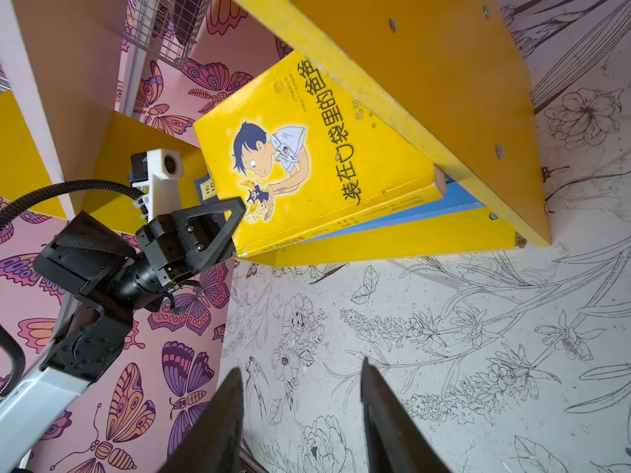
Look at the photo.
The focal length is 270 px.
Q1. The surface at (204, 89) from the surface at (54, 24), distance?
A: 29.0 centimeters
B: 57.2 centimeters
A1. B

Q2. closest to cam between the surface at (69, 252) and the surface at (54, 24)?
A: the surface at (69, 252)
B: the surface at (54, 24)
A2. B

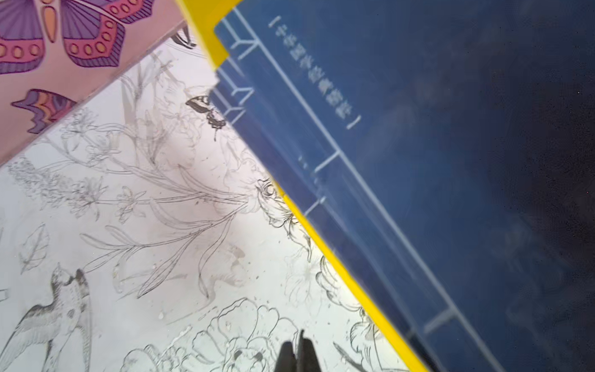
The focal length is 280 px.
Q3. The surface at (329, 170) from the surface at (323, 357), distance?
A: 6.8 centimeters
B: 3.9 centimeters
C: 11.9 centimeters
D: 20.6 centimeters
A3. D

Q4. closest to cam between the surface at (87, 248) and the surface at (323, 357)?
A: the surface at (323, 357)
B: the surface at (87, 248)
A4. A

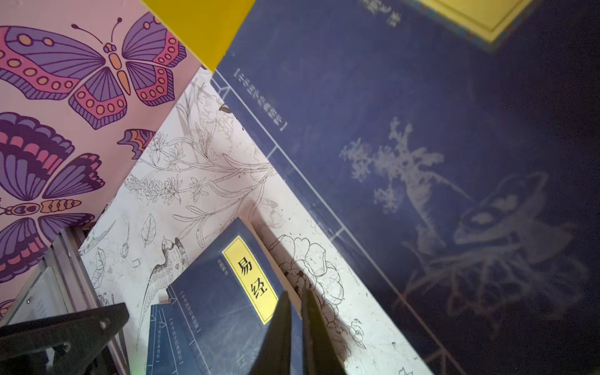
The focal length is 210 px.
Q5. The surface at (378, 93) from the surface at (324, 271), distance?
A: 10.9 centimeters
B: 5.9 centimeters
C: 3.2 centimeters
D: 20.2 centimeters
A5. D

Q6. closest to cam between the surface at (240, 258) and the surface at (443, 316)?
A: the surface at (240, 258)
B: the surface at (443, 316)
A6. B

